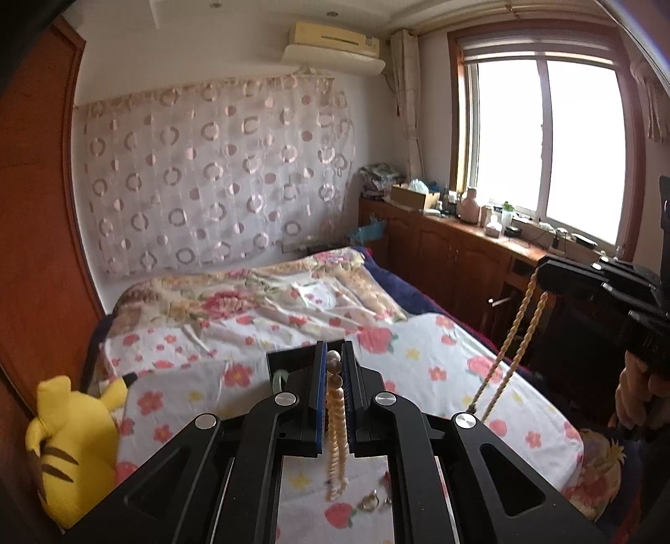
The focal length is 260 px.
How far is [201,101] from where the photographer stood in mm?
1355

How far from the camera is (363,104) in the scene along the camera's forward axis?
6.267 ft

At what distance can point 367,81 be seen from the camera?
181.6 centimetres

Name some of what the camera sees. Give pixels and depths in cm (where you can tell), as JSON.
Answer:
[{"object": "wooden cabinet", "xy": [461, 252], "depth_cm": 145.5}, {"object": "floral quilt", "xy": [271, 284], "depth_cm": 124.9}, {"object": "long pearl necklace", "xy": [336, 422]}, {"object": "yellow plush toy", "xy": [72, 443]}, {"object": "bed", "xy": [418, 355], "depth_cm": 45.2}, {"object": "black jewelry box", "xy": [277, 365]}]

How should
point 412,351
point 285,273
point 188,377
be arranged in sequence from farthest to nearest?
point 285,273
point 412,351
point 188,377

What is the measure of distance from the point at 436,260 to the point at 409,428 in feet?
5.71

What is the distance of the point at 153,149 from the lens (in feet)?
4.42

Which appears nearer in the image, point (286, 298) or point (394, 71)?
point (286, 298)

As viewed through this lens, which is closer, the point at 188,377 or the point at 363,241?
the point at 188,377

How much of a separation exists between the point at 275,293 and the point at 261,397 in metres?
0.84

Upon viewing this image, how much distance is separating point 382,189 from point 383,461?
6.965ft

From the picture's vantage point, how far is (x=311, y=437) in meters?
0.07

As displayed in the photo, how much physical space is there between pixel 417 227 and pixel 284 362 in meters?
1.62

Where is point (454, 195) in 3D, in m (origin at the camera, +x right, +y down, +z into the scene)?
(0.914, -0.684, 1.740)

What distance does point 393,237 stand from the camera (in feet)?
6.61

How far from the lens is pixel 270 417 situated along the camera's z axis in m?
0.07

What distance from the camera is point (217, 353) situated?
0.81 metres

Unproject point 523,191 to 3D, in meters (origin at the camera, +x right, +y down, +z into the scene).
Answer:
(1.362, -0.677, 1.398)
